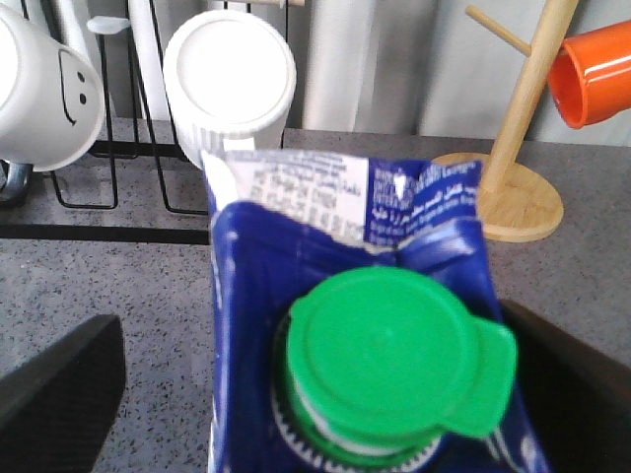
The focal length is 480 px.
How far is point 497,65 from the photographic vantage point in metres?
0.508

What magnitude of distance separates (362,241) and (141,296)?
0.273 meters

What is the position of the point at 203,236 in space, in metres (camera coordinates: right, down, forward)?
(-0.089, 0.017, 0.382)

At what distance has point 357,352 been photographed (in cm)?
7.4

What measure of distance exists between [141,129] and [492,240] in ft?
1.189

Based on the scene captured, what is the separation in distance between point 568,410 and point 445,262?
31mm

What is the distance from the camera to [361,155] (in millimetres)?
519

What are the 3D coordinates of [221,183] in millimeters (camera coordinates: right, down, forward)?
(-19, -6, 95)

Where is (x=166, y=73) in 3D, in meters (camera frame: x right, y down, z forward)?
(-0.084, -0.079, 0.272)

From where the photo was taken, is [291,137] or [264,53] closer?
[264,53]

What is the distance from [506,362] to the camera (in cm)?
7.5

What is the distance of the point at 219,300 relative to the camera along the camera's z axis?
85mm

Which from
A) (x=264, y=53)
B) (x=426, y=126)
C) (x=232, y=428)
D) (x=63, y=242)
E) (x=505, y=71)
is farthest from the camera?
(x=426, y=126)

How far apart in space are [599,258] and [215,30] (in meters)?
0.349

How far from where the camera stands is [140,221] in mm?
390

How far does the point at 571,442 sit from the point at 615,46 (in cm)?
37.5

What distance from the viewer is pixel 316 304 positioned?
0.080 m

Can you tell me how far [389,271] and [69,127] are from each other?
0.299m

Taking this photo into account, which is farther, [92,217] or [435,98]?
[435,98]

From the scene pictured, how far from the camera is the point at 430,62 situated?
0.528m

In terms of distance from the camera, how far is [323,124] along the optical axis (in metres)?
0.554

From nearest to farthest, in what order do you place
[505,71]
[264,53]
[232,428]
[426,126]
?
[232,428], [264,53], [505,71], [426,126]

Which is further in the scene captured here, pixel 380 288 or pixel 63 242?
pixel 63 242
